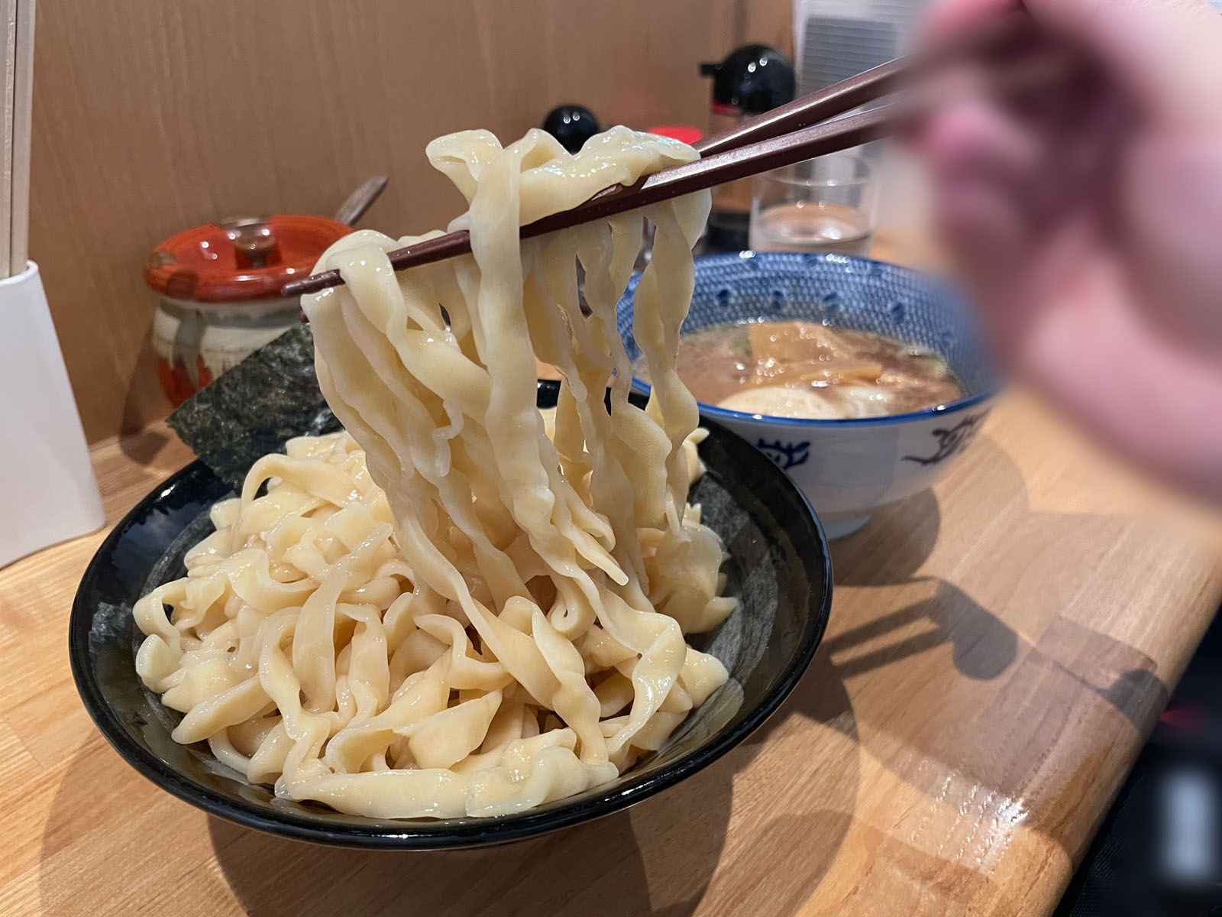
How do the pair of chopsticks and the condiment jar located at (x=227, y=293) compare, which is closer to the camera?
the pair of chopsticks
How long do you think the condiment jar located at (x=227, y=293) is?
approximately 9.9 cm
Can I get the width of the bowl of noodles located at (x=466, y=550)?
approximately 23.2 cm
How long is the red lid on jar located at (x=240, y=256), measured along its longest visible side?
approximately 9.4 cm
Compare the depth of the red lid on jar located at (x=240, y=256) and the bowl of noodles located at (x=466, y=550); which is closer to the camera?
the bowl of noodles
